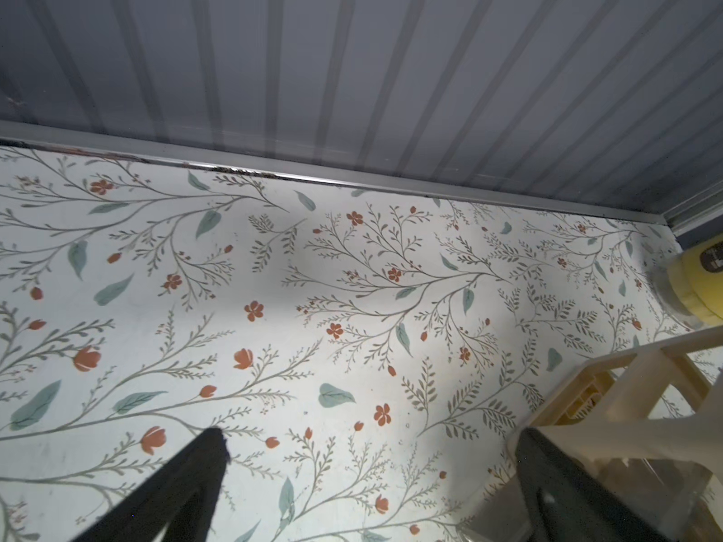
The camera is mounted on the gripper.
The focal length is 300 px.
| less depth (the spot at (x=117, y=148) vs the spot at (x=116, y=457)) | The spot at (x=116, y=457). |
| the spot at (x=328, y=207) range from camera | 0.34 m. |
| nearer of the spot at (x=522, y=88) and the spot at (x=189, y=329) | The spot at (x=189, y=329). |
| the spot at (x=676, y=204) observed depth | 0.56 m. |
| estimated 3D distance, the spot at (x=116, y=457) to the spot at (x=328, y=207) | 0.26 m. |
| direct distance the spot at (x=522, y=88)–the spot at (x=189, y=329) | 0.40 m. |
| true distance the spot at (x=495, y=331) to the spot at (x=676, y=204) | 0.54 m. |
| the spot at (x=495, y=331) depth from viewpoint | 0.33 m. |
